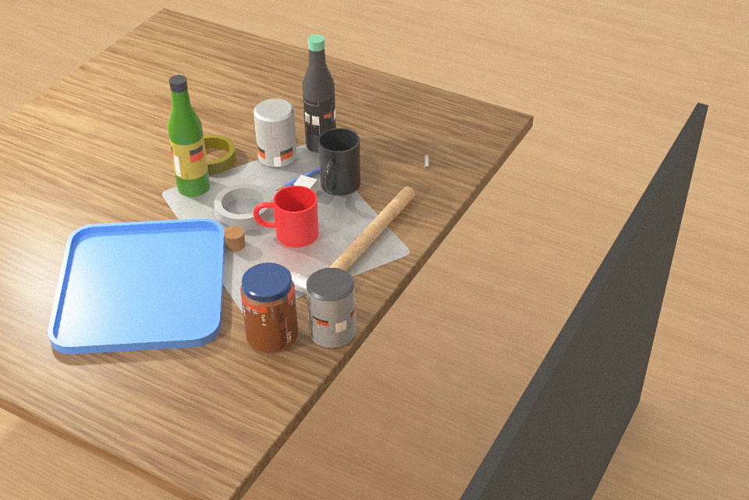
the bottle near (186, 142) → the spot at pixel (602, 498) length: 3.8 ft.
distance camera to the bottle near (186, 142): 6.2 ft.
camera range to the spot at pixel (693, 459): 7.8 ft.
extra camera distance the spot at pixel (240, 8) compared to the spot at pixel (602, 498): 5.3 ft.
